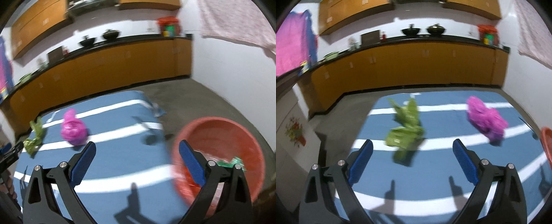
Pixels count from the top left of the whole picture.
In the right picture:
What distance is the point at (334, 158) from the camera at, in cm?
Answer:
It's roughly 69.3cm from the lens.
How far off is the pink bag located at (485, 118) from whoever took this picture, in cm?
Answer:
Maybe 20.1cm.
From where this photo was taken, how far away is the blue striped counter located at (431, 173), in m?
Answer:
That's 0.159m.
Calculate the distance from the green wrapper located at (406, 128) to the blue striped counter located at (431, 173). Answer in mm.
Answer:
The distance is about 95mm.
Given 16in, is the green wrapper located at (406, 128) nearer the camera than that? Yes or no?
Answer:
yes
